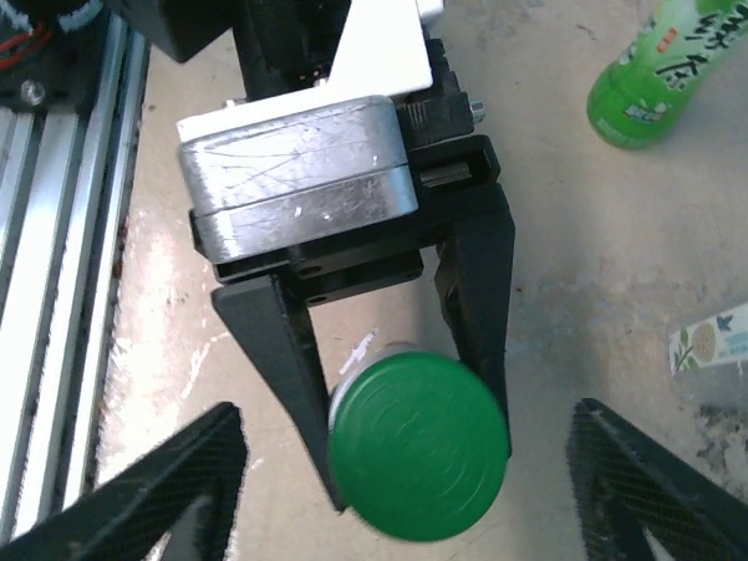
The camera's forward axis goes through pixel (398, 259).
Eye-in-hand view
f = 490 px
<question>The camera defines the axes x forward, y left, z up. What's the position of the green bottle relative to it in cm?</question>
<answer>(26.9, -17.7, 14.4)</answer>
